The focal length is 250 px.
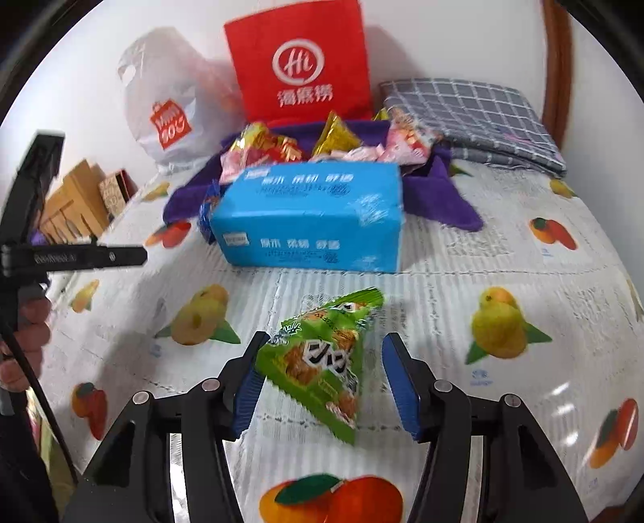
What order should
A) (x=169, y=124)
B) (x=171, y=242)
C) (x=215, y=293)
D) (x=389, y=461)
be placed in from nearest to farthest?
(x=389, y=461), (x=215, y=293), (x=171, y=242), (x=169, y=124)

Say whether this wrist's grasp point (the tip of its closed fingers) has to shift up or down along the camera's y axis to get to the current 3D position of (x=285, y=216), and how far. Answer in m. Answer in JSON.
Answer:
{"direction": "up", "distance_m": 0.078}

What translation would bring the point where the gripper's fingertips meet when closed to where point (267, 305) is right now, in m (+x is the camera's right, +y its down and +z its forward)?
(-0.048, -0.011, 0.063)

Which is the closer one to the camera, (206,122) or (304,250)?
(304,250)

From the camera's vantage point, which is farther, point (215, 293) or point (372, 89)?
point (372, 89)

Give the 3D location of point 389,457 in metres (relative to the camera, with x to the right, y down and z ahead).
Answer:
(0.036, 0.106, 0.111)

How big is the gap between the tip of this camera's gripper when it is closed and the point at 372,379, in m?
0.043

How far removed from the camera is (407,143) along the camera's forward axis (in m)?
0.247

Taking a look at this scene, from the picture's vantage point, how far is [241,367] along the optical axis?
8.5cm

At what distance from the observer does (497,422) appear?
5.6 cm

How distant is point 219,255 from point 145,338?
114 mm

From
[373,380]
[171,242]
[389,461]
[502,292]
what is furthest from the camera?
[171,242]

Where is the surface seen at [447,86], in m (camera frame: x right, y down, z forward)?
(0.242, -0.378, 0.348)

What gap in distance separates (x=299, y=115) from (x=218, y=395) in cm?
44.4

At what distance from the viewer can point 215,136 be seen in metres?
0.389

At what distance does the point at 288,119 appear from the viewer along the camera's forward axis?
15.05 inches

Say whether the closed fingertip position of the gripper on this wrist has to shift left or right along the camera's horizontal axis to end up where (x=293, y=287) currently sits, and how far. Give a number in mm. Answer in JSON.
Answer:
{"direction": "left", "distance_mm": 28}

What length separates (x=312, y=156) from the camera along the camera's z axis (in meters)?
0.295

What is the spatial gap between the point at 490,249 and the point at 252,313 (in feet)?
0.728

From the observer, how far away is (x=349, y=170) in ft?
0.640

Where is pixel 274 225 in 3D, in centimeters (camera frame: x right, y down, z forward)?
(-4.0, -3.6, 18.2)

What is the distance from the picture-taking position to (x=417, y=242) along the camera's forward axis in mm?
216

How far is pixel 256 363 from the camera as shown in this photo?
3.64 inches

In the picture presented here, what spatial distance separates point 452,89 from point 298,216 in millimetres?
461

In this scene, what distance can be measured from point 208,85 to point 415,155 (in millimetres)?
390

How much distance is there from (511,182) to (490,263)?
197mm
